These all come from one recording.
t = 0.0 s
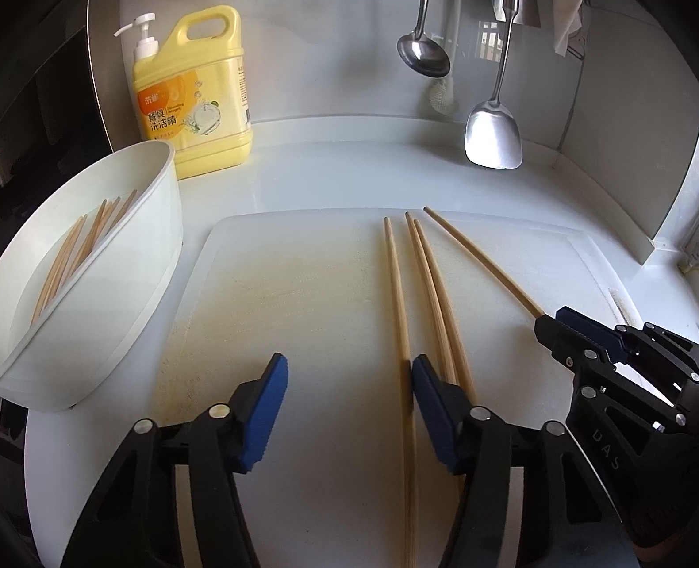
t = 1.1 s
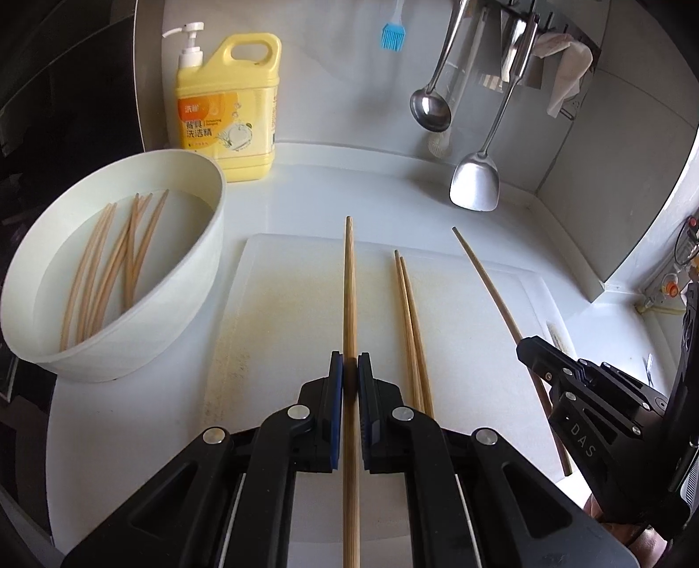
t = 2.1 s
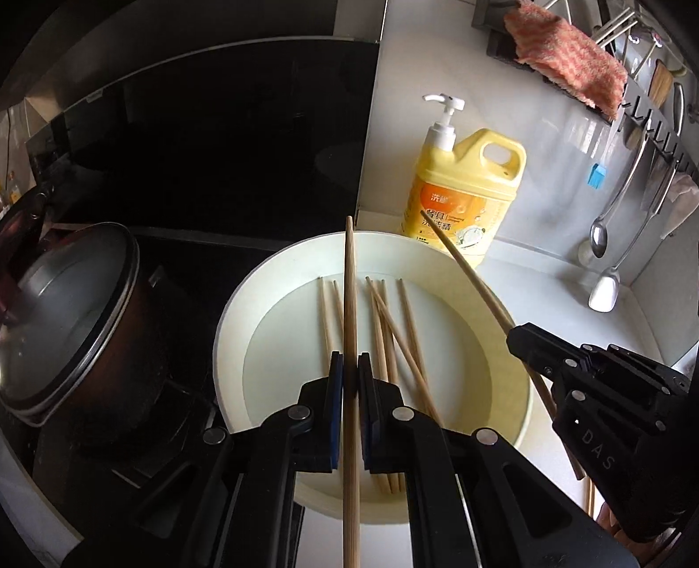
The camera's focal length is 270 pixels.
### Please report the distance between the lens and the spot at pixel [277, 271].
The spot at pixel [277, 271] appears at a camera distance of 0.279 m.

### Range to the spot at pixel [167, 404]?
The z-distance from the camera to the spot at pixel [167, 404] is 0.179 m.

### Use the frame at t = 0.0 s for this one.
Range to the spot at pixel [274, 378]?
The range from the camera to the spot at pixel [274, 378] is 0.095 m.

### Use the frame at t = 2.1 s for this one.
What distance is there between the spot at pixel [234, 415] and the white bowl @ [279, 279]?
The estimated distance from the white bowl @ [279, 279] to the spot at pixel [234, 415] is 0.154 m.

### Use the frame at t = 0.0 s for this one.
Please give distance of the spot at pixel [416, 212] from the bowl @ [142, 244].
The segment joining the spot at pixel [416, 212] and the bowl @ [142, 244] has a length of 0.201 m.

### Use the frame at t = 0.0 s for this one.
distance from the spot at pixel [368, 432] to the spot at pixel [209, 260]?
A string stretched from the spot at pixel [368, 432] to the spot at pixel [209, 260] would measure 0.154 m.

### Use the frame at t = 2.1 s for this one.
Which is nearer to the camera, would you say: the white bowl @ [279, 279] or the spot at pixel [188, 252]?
Between the white bowl @ [279, 279] and the spot at pixel [188, 252], the one closer to the camera is the white bowl @ [279, 279].

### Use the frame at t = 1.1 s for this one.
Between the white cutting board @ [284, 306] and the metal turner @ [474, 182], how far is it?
The direct distance between the metal turner @ [474, 182] and the white cutting board @ [284, 306] works out to 0.349 m.

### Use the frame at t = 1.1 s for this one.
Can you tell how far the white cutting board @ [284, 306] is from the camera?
The z-distance from the camera to the white cutting board @ [284, 306] is 0.226 m.

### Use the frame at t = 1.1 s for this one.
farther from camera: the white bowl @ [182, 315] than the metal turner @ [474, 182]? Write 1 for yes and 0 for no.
0

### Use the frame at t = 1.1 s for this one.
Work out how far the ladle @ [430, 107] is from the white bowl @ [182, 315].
Taking depth into account, the ladle @ [430, 107] and the white bowl @ [182, 315] are 0.381 m apart.

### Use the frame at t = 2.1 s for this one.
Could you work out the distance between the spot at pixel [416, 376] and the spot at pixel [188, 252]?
A straight line from the spot at pixel [416, 376] to the spot at pixel [188, 252] would be 0.377 m long.

